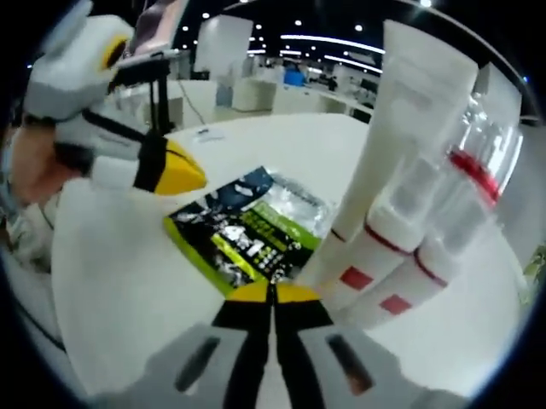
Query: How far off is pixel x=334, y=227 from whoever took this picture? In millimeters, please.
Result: 127 millimeters
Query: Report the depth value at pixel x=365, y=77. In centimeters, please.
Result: 336.0 centimeters
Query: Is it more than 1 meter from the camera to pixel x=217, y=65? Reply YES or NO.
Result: YES
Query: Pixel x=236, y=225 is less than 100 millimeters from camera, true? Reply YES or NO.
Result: NO
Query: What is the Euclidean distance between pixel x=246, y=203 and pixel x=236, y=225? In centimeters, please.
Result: 3.2 centimeters
